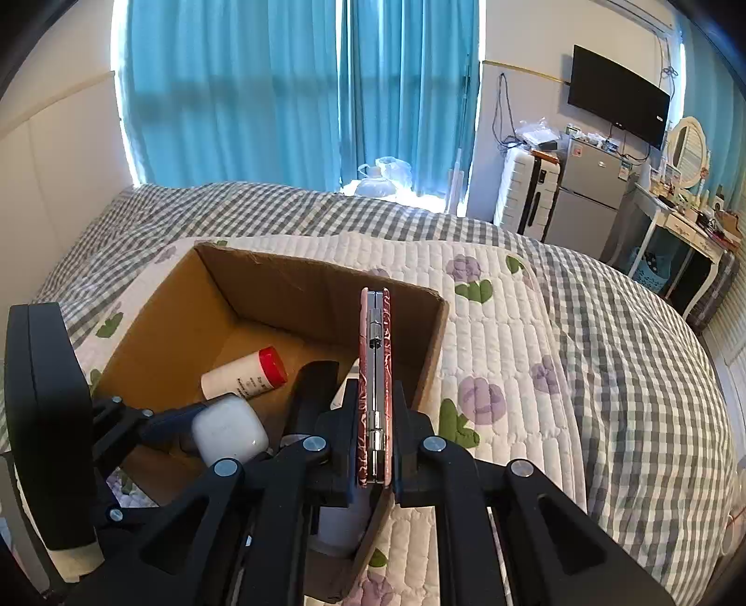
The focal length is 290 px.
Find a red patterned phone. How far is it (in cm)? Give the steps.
Pixel: (373, 382)
Opposite edges: (358, 387), (391, 387)
Size in pixels = 391 - 358 = 33 px
Real size ≈ 1.1 cm
Depth = focal length × real size / size in pixels = 290 × 1.1 / 33 = 9.7 cm
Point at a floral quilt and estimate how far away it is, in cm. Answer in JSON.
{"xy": [504, 354], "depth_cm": 25.4}
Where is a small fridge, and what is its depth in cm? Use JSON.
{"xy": [587, 191], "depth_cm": 111.1}
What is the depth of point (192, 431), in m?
0.152
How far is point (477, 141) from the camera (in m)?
1.529
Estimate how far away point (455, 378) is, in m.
0.246
